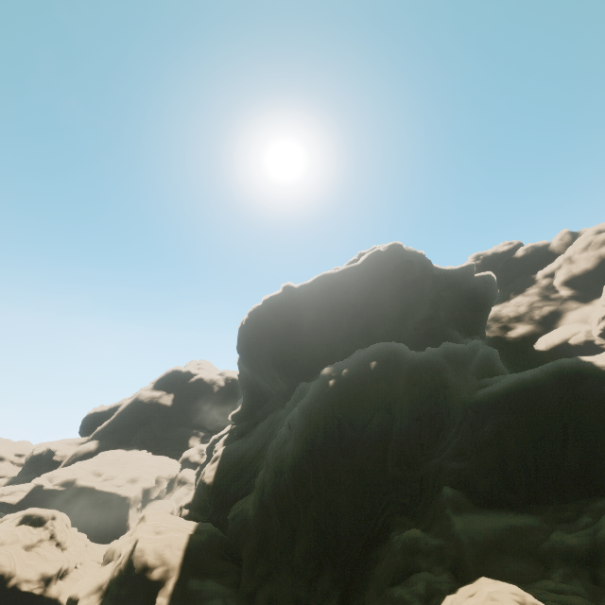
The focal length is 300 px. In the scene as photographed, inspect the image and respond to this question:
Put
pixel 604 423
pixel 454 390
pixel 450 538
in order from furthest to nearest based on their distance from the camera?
1. pixel 454 390
2. pixel 604 423
3. pixel 450 538

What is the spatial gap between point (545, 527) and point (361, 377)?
1477cm

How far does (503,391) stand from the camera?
2558 cm

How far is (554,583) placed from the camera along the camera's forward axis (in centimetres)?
1415

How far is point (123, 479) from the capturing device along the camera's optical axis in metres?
69.4

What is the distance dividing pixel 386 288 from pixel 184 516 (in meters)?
45.5

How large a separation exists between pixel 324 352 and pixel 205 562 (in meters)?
29.0

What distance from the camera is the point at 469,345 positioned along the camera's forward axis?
33.8 meters

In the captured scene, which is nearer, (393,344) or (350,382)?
(350,382)

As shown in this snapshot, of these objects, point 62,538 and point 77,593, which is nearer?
point 77,593

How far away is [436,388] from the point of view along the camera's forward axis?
2667cm

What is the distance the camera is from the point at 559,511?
19609mm

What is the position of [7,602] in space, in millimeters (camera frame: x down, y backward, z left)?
(31285, -31531, 30792)

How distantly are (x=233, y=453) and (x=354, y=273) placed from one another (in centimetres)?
3393

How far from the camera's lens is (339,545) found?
2412 centimetres

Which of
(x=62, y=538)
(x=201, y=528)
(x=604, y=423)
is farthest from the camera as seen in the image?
(x=62, y=538)

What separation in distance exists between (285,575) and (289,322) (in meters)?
33.3

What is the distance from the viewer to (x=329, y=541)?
24.1 meters

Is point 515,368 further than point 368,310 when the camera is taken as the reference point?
Yes

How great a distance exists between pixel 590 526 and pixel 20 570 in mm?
51843

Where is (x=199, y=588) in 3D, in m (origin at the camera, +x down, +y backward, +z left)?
(24.58, -26.00, 8.82)

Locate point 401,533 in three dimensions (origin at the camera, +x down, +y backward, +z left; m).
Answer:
(17.29, -22.62, -7.39)

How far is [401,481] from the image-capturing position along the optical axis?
84.4 feet
